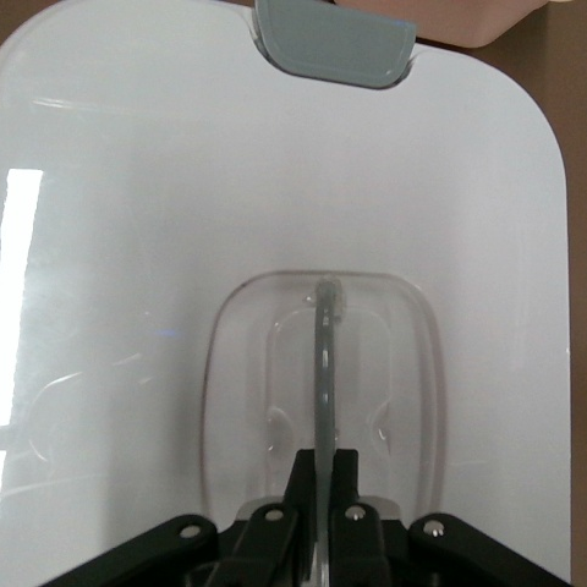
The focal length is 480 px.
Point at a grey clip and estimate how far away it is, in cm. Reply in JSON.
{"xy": [314, 39], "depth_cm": 20.4}
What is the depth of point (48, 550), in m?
0.17
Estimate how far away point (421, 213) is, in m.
0.22
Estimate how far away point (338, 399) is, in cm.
20.6
